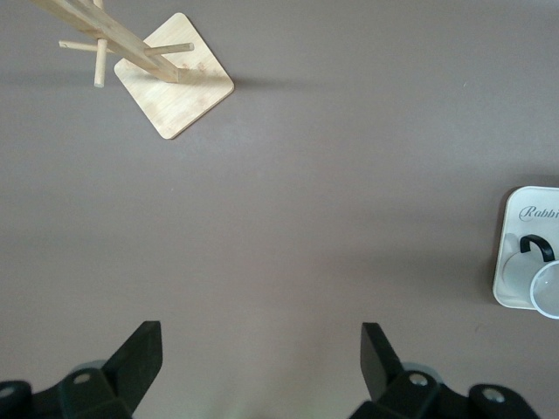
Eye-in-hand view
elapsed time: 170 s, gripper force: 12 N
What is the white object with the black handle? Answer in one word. Mug
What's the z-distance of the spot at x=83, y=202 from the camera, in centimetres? 64 cm
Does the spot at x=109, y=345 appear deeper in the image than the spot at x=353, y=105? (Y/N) Y
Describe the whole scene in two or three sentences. A wooden stand with pegs and a square base is at the upper left of a plain grey surface. At the right edge, a white mug with a black handle lies on a white tray with writing on it. Two black gripper fingers reach in from the bottom of the view.
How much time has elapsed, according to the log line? 170 seconds
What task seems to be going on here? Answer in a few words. Hanging a mug on a rack
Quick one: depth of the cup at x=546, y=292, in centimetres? 55 cm
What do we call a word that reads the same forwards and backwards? A word that reads the same both ways is called a palindrome.
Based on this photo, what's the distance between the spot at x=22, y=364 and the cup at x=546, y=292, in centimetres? 101 cm
